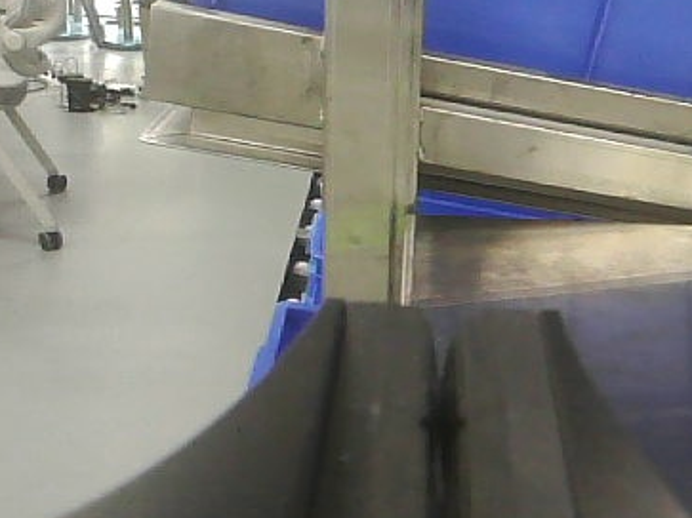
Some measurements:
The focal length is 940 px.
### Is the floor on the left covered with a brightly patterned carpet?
No, it is plain grey.

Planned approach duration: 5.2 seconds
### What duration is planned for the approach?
5.2 seconds

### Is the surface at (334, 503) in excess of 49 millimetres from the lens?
yes

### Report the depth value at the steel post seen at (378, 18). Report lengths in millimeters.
about 588 millimetres

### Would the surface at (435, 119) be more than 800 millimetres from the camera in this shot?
no

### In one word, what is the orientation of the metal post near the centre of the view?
Upright

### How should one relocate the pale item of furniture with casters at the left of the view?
Roll it gently across the floor.

